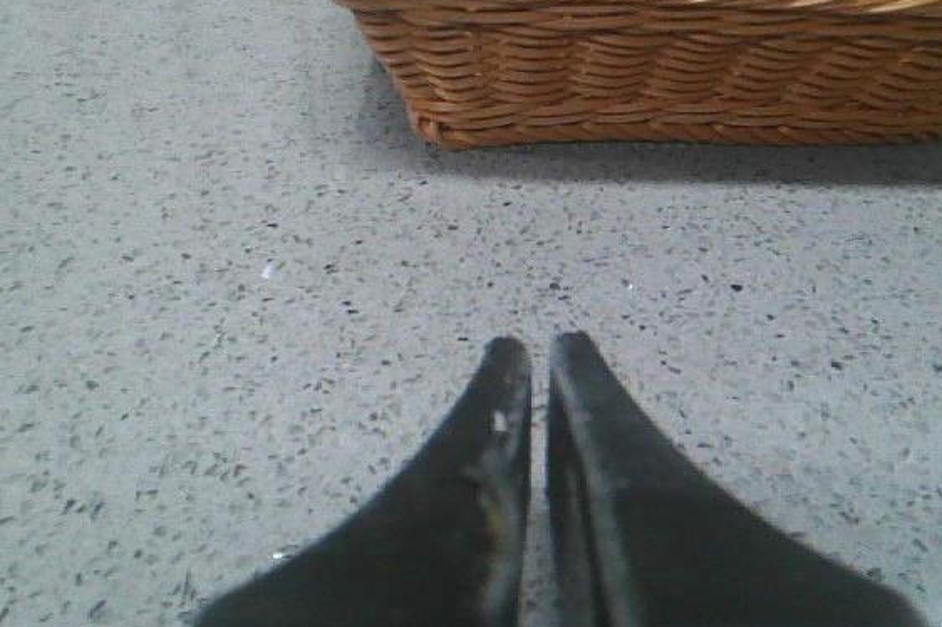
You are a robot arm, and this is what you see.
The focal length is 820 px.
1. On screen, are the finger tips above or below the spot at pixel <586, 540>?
Above.
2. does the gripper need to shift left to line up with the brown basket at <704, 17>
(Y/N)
N.
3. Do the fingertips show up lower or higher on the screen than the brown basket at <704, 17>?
Lower.
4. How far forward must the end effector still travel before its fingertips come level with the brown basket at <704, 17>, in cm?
10.7cm.
